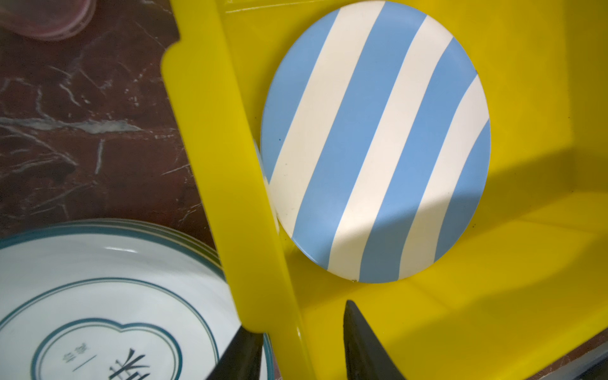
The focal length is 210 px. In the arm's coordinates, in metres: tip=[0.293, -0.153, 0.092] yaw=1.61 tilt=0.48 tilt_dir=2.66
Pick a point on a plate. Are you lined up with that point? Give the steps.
Plate: pixel (376, 117)
Where the gripper would land: (302, 312)
Offset right in the image ≈ 0.078 m
Offset up in the image ≈ 0.099 m
Image right, in the arm's axes = (cos(yaw), sin(yaw)) = (cos(1.61), sin(1.61)) = (-0.039, 0.999)
Image up, in the arm's axes = (-sin(yaw), cos(yaw)) = (-0.999, -0.039)
Move = offset right × image right + offset up × image up = 0.078 × (-0.039, 0.999) + 0.099 × (-0.999, -0.039) = (-0.102, 0.074) m
Goal = tip + move = (0.293, -0.153) + (-0.102, 0.074) = (0.191, -0.079) m
Length of the move = √((-0.102)² + 0.074²) = 0.126 m
Lined up (within 0.02 m)? 0.126 ≥ 0.02, so no
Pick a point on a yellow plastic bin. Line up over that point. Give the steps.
Yellow plastic bin: pixel (509, 301)
Where the gripper would land: (302, 312)
Offset right in the image ≈ 0.131 m
Offset up in the image ≈ -0.015 m, after correcting for the viewing angle (in raw pixels, the point is above the landing spot)
Image right, in the arm's axes = (cos(yaw), sin(yaw)) = (cos(1.61), sin(1.61)) = (-0.039, 0.999)
Image up, in the arm's axes = (-sin(yaw), cos(yaw)) = (-0.999, -0.039)
Move = offset right × image right + offset up × image up = 0.131 × (-0.039, 0.999) + (-0.015) × (-0.999, -0.039) = (0.010, 0.131) m
Goal = tip + move = (0.293, -0.153) + (0.010, 0.131) = (0.303, -0.022) m
Length of the move = √(0.010² + 0.131²) = 0.131 m
Already lined up (within 0.02 m)? 0.131 ≥ 0.02, so no
